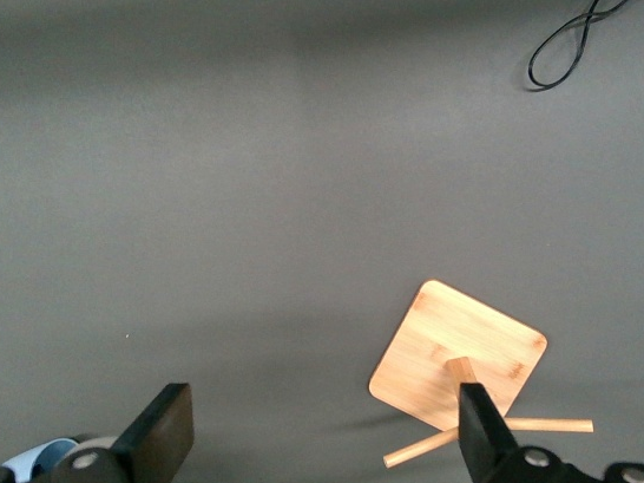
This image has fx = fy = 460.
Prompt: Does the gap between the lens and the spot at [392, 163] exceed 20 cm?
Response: yes

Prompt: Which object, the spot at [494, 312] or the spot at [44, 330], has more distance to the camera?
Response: the spot at [44, 330]

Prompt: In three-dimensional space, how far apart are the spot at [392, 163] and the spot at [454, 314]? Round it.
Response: 19 cm

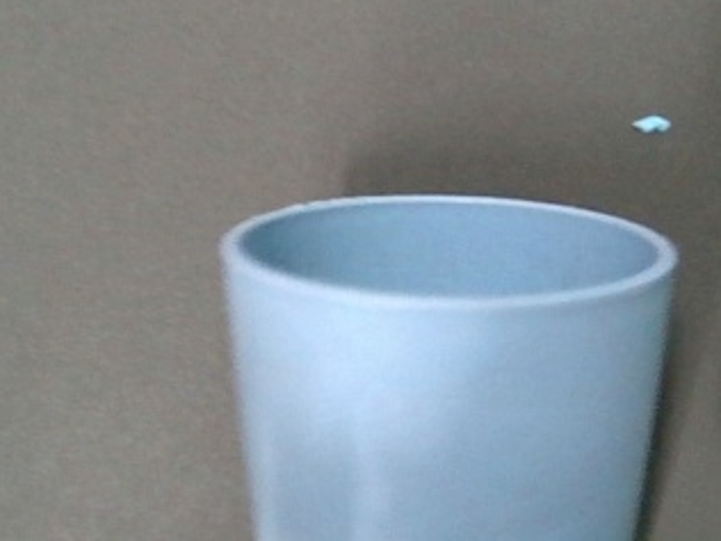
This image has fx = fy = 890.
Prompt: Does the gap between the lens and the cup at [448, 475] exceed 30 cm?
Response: no

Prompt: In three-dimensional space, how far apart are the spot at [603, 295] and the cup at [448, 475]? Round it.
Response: 4 cm

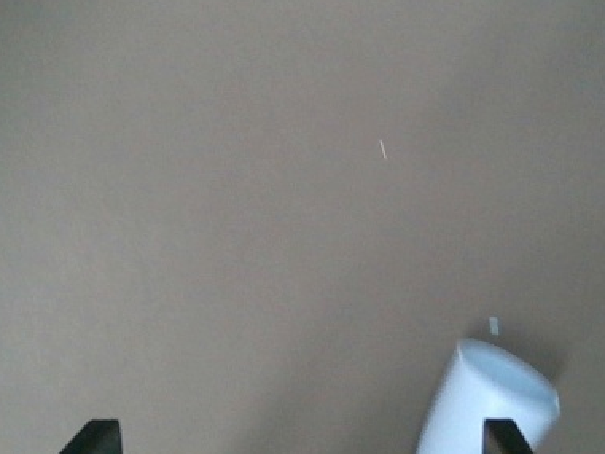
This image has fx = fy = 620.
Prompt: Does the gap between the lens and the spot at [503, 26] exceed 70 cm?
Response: no

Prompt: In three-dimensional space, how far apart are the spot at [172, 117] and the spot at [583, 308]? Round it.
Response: 34 cm

